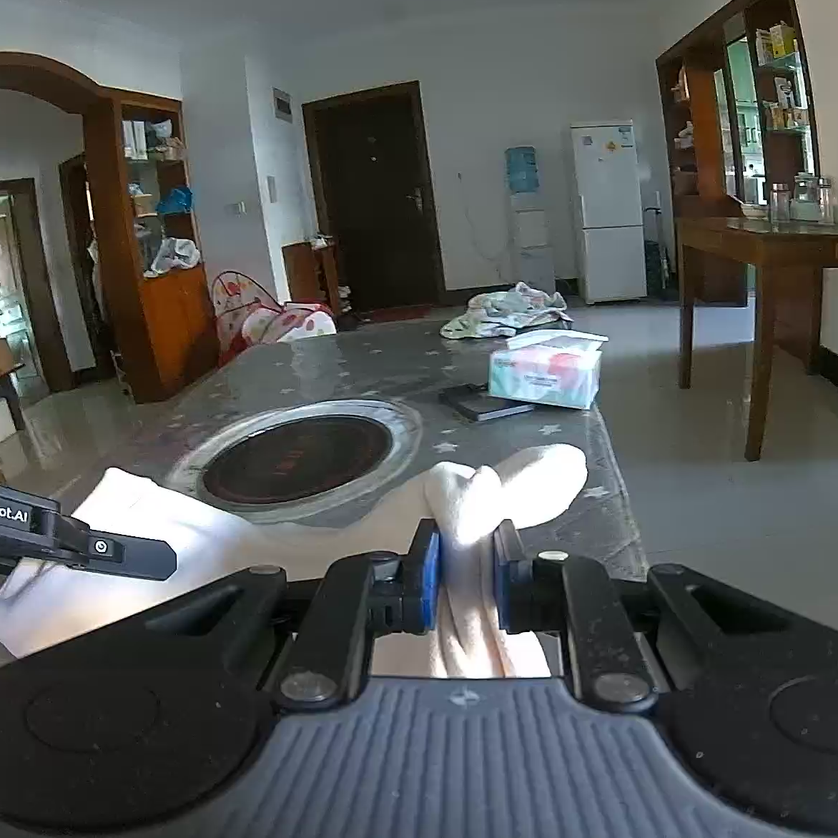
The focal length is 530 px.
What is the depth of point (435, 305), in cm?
455.7
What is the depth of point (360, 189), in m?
4.320
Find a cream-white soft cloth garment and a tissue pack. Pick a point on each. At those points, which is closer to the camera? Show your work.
Cream-white soft cloth garment: at (44, 603), depth ≈ 15.7 cm
Tissue pack: at (549, 368), depth ≈ 58.7 cm
Depths: 15.7 < 58.7
Closer to the camera: cream-white soft cloth garment
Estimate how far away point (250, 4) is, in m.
2.972
